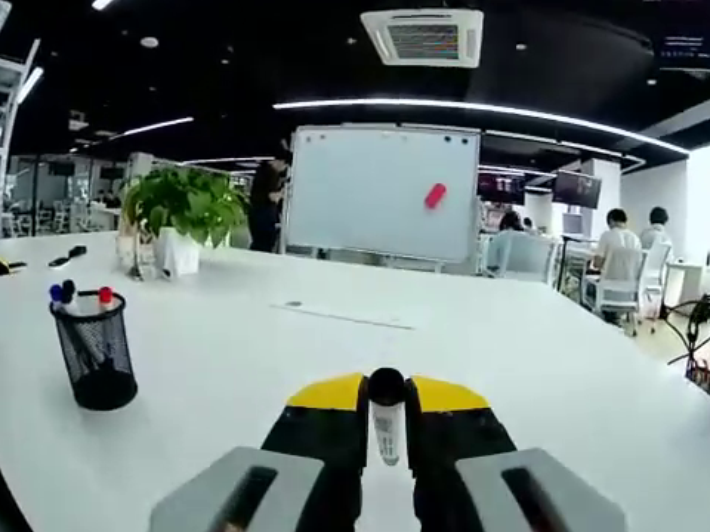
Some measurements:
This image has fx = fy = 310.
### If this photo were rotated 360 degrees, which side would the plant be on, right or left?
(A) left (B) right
A

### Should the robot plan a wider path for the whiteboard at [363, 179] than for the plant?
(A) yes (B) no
A

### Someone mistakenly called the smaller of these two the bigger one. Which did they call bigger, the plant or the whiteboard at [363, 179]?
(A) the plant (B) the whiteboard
A

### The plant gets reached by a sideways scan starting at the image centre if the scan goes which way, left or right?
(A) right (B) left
B

